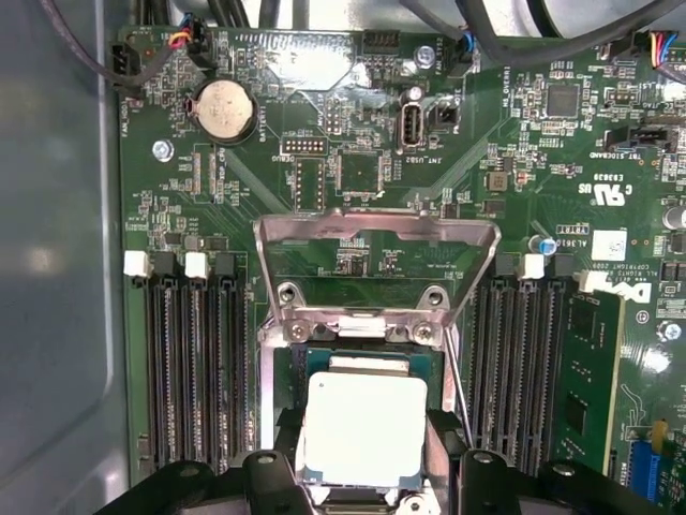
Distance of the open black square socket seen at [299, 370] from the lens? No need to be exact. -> Roughly 16 cm from the viewpoint.
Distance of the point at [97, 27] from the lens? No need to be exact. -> Roughly 14 cm from the viewpoint.
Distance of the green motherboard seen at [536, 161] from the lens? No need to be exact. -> Roughly 16 cm from the viewpoint.
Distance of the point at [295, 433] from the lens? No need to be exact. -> Roughly 13 cm from the viewpoint.
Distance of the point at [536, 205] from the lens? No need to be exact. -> Roughly 16 cm from the viewpoint.
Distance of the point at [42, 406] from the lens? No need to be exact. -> Roughly 12 cm from the viewpoint.
